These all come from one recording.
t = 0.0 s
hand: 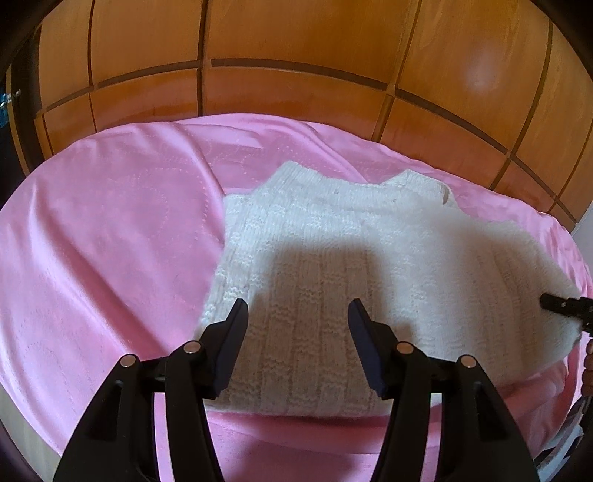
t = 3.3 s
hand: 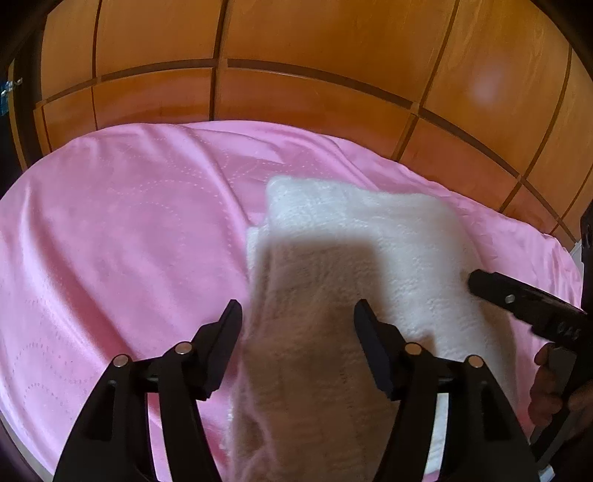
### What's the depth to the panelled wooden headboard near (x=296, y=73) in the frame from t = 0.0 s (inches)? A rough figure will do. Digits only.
13

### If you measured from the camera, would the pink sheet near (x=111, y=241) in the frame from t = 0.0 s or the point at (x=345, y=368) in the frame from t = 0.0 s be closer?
point at (x=345, y=368) in the frame from t = 0.0 s

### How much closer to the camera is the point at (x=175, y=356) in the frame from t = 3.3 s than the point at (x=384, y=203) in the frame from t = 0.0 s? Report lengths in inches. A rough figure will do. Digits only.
6

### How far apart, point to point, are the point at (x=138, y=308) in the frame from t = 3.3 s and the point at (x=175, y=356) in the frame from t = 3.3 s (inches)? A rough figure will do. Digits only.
5

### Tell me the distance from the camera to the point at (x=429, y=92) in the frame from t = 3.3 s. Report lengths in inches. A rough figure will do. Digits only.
11

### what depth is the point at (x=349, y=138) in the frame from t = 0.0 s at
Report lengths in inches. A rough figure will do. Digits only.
16

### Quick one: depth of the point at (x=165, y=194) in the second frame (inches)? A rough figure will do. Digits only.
9

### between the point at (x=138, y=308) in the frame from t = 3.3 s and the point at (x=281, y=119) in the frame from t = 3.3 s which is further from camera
point at (x=281, y=119) in the frame from t = 3.3 s

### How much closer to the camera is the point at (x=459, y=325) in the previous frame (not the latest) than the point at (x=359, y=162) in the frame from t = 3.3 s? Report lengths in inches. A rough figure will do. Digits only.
9

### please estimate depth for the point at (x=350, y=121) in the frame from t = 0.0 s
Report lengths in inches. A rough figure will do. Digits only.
16

